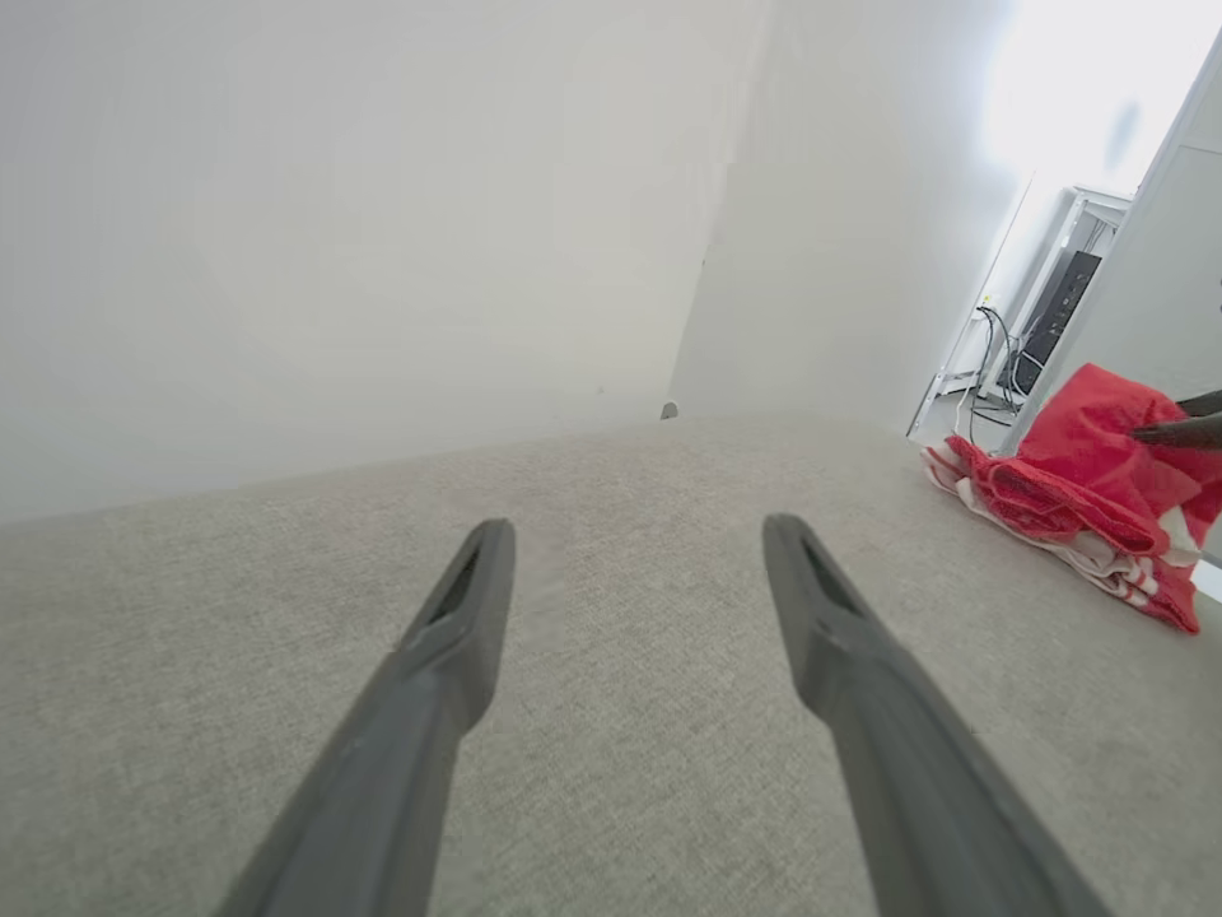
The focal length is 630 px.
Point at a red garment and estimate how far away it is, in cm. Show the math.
Pixel: (1083, 479)
Opposite edges: (1067, 543), (1160, 394)
Size in pixels = √((1160 − 1067)² + (543 − 394)²) = 176 px
True size ≈ 10.4 cm
Distance = focal length × true size ÷ size in pixels = 630 × 10.4 ÷ 176 = 37.2 cm
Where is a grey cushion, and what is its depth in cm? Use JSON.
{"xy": [105, 664], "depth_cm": 18.3}
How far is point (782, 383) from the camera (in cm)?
92.2
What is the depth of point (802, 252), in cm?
80.2
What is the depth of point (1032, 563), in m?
0.366
